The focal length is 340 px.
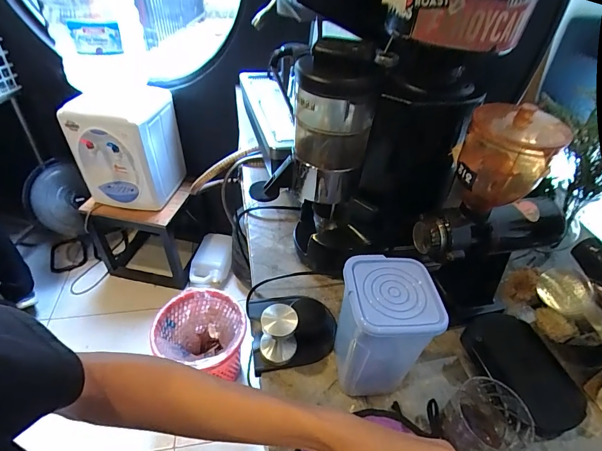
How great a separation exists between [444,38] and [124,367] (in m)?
0.480

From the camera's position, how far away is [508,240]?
0.502 meters

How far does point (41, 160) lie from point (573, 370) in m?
2.060

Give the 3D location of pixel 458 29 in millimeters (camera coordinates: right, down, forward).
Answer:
(174, -217, 378)

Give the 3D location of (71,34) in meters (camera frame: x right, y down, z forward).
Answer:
(-0.669, -0.556, 0.992)

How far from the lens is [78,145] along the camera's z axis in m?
1.219

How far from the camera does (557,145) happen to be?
0.369m

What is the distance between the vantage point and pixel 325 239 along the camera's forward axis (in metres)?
0.621

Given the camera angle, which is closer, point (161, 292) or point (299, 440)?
point (299, 440)

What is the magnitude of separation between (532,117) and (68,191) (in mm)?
1869

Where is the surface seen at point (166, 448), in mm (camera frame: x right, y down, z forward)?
(-478, 794, 1213)

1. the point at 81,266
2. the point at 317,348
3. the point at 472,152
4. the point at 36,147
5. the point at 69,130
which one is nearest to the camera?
the point at 472,152

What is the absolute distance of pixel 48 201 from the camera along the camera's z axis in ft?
5.027

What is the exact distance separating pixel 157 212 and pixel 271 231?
900 millimetres

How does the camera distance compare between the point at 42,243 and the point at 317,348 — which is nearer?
the point at 317,348

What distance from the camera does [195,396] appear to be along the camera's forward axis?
30.8 centimetres

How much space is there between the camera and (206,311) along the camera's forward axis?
138.0cm

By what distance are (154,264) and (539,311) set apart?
173.9cm

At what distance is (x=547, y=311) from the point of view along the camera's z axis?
0.458 metres

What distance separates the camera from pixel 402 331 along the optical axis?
0.363 metres

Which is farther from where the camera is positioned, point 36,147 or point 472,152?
point 36,147

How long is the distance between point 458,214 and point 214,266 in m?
1.418

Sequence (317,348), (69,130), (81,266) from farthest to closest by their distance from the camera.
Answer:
(81,266) → (69,130) → (317,348)
